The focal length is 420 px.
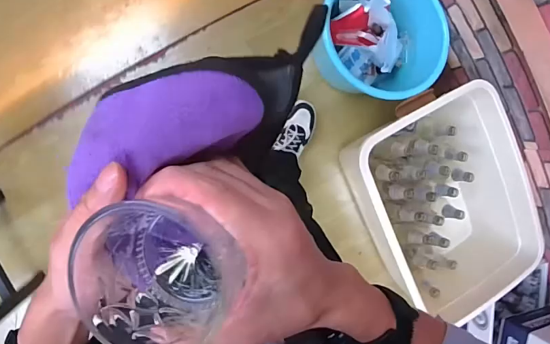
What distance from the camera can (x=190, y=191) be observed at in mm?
202

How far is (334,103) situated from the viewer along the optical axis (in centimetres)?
127.0

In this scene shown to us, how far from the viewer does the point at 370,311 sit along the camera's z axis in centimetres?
26.1

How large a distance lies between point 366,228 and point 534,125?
0.637 meters

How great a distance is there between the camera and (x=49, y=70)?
138.7 cm

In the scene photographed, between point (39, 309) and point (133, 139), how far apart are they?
0.137 meters

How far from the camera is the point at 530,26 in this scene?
0.708 m

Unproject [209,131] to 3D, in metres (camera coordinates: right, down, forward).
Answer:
(-0.033, -0.020, 0.209)

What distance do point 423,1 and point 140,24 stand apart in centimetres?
95.5

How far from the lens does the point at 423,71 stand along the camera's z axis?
1.111 meters

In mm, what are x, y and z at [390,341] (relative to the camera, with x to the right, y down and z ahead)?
(85, 126, 283)

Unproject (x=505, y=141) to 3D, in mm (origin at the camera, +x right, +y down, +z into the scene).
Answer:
(661, -73, 1067)

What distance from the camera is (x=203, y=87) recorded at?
19.9 centimetres

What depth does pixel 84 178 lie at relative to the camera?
7.93 inches

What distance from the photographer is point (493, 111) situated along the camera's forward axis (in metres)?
1.059
